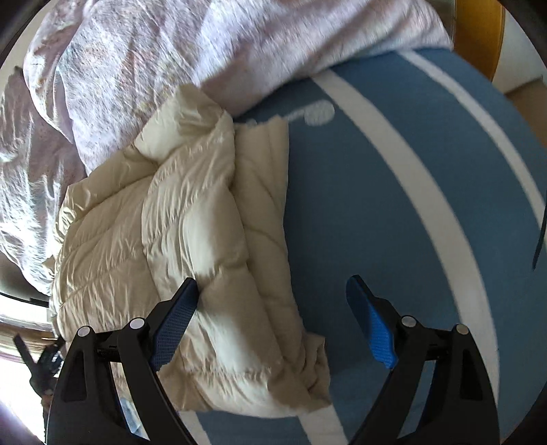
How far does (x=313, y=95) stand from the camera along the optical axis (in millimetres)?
156

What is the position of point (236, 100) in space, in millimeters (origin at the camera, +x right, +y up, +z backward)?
(-34, 119, -181)

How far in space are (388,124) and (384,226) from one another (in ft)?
0.25

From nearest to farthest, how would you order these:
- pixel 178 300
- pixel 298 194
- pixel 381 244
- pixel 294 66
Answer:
pixel 178 300 → pixel 381 244 → pixel 298 194 → pixel 294 66

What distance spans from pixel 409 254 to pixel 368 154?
0.07 meters

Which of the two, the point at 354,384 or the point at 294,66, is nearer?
the point at 354,384

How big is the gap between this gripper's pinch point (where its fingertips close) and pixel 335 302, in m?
0.04

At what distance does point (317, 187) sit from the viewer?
0.13 metres

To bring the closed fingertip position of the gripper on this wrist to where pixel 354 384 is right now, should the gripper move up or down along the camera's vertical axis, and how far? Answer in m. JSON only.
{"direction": "down", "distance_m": 0.058}

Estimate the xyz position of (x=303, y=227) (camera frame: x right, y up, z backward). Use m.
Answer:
(0.020, -0.004, -0.128)

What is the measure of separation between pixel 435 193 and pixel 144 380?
16.0 centimetres

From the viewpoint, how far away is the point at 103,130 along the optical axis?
6.66 inches

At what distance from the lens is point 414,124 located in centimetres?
11.5

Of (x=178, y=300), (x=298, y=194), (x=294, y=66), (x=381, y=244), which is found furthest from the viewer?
(x=294, y=66)

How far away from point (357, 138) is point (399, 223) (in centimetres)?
6.5

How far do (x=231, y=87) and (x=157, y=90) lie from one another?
0.08 metres

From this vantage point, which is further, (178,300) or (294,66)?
(294,66)

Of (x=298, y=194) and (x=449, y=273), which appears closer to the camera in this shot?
(x=449, y=273)

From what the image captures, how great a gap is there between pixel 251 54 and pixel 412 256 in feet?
0.65

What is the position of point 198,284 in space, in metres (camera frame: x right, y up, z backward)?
(-0.037, -0.032, -0.099)

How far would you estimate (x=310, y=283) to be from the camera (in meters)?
0.12

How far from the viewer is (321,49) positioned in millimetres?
156

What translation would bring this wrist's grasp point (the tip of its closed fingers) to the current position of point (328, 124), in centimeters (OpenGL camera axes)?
(4.1, 10.9, -1.2)

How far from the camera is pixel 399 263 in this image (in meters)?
0.10

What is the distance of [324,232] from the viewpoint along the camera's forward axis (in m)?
0.12

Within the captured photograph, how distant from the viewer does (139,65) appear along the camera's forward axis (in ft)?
0.42

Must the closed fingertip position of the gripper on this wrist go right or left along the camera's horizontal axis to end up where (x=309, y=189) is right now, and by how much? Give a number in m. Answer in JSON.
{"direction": "right", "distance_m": 0.023}
